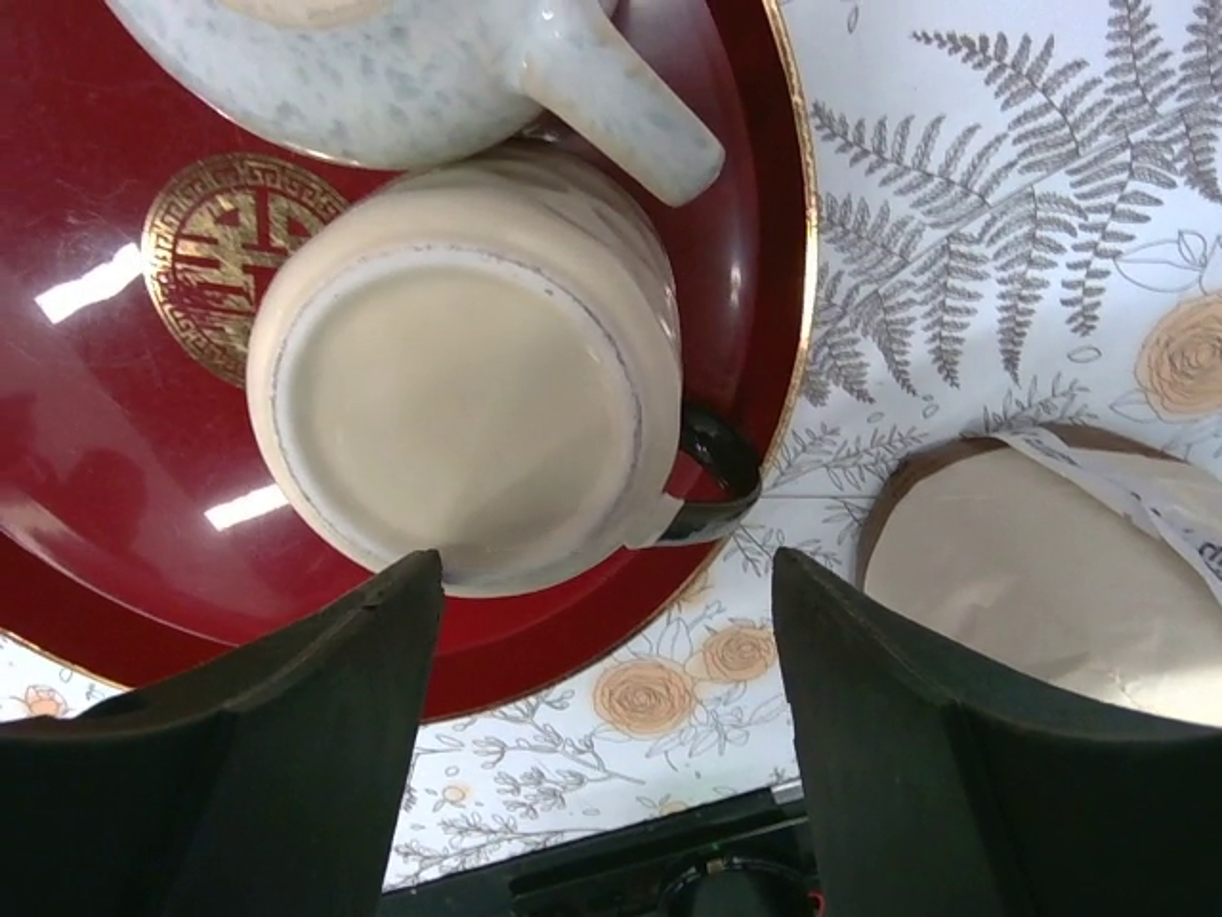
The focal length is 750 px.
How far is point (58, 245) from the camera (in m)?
0.211
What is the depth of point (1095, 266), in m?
0.209
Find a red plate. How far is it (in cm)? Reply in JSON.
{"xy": [115, 516], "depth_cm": 25.2}
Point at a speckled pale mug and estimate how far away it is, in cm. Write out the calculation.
Location: (382, 77)
Edge pixels: (137, 41), (690, 109)
Span in the image = sqrt((690 - 137)**2 + (109 - 41)**2) = 557 px
True span ~ 9.4 cm
Depth = focal length * true span / span in the image = 750 * 9.4 / 557 = 12.7 cm
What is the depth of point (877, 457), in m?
0.239
